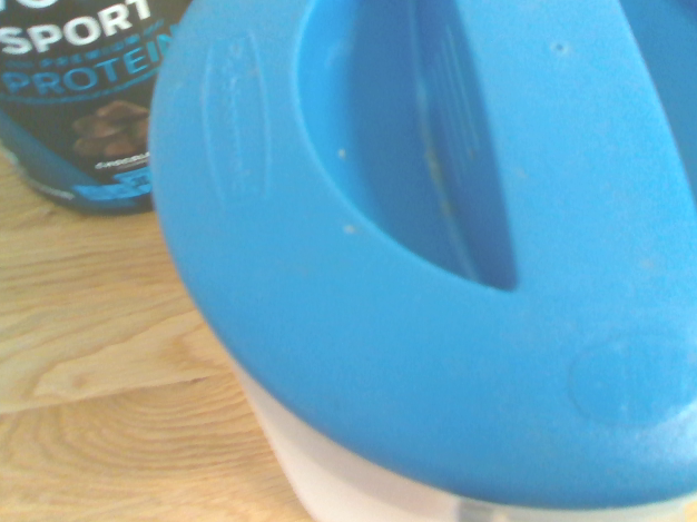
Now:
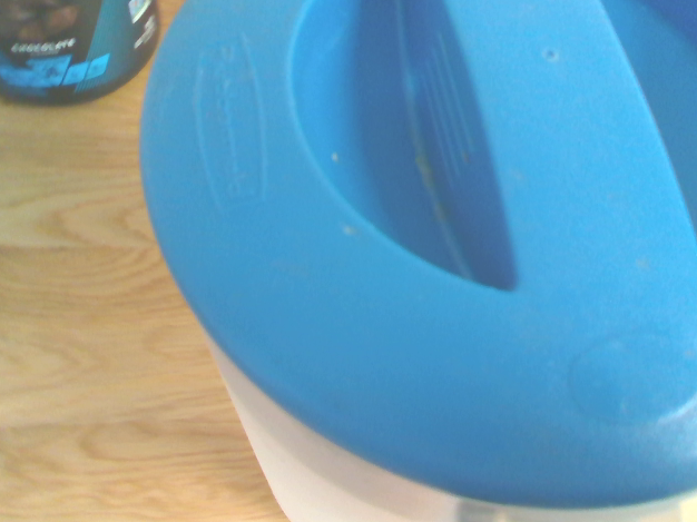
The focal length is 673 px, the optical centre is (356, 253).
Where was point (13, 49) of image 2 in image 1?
[98, 166]
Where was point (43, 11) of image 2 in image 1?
[133, 123]
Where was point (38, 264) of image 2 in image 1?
[170, 406]
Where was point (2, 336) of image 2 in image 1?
[153, 502]
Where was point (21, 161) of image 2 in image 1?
[120, 284]
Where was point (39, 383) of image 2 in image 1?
out of view
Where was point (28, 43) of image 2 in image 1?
[115, 158]
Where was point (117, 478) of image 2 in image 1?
out of view
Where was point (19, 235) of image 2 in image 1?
[140, 374]
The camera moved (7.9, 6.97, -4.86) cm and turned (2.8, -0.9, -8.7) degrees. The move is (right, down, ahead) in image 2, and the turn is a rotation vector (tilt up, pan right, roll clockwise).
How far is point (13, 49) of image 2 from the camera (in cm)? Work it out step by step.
In image 1: (98, 166)
Lens distortion: small
Without the rotation = (98, 166) rotated by (-2.8, 0.9, 8.7) degrees = (125, 163)
Shift in y = 163 − 49 = 114 px
Pixels from centre = 163 − 253 = -90 px
Depth = (focal length × move down − pixels from centre × move ahead) / shift = (673 × 6.97 − (-90) × (-4.86)) / 114 = (4690.81 − 437.4) / 114 = 4253.41 / 114 = 37.3 cm
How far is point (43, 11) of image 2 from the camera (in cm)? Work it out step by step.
In image 1: (133, 123)
Lens distortion: small
Without the rotation = (133, 123) rotated by (-2.8, 0.9, 8.7) degrees = (166, 126)
Shift in x = 166 − 43 = 123 px
Pixels from centre = 166 − 356 = -190 px
Depth = (focal length × move right − pixels from centre × move ahead) / shift = (673 × 7.9 − (-190) × (-4.86)) / 123 = (5316.7 − 923.4) / 123 = 4393.3 / 123 = 35.7 cm
